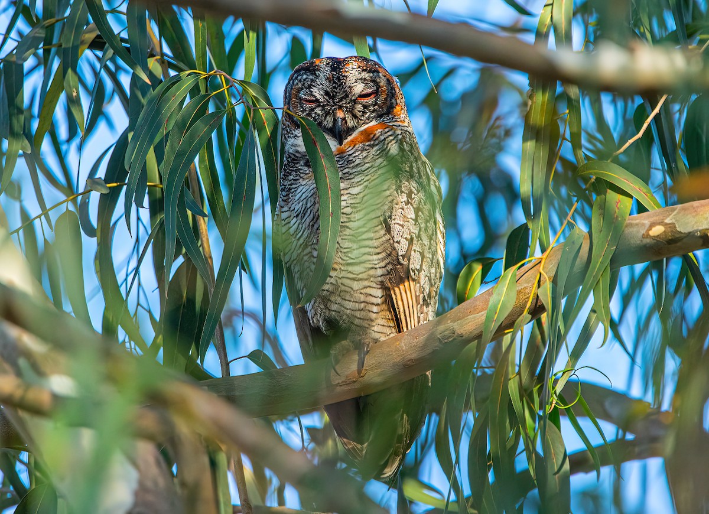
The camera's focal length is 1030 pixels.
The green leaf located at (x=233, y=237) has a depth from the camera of 105.0 centimetres.
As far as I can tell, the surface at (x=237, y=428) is 68.1 centimetres from the camera.
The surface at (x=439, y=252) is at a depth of 142.3 centimetres.
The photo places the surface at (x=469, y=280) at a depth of 131.5 centimetres.
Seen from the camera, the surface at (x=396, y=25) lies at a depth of 66.1 centimetres.
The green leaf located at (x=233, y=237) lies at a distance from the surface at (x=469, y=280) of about 38.1 centimetres.
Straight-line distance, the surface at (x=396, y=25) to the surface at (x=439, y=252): 78.1 centimetres.
